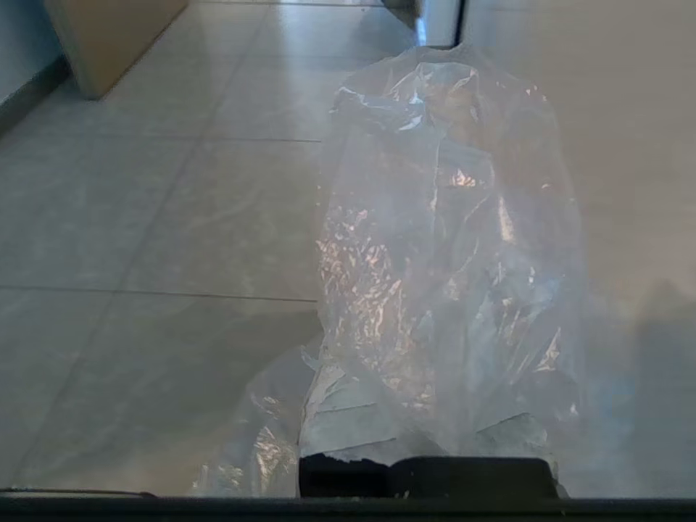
Q1. For this image, determine the depth of the surface at (175, 93).
A1. about 162.4 cm

Q2. The surface at (22, 95) is less than 340 cm from camera, true?
A2. yes

Q3. Tell me the distance from the camera to the surface at (43, 233).
A3. about 112.1 cm

Q4. is the surface at (245, 371) further away than 170 cm from cam
A4. no

Q5. So how far away from us is the surface at (269, 212) in this picture?
A5. about 117.5 cm

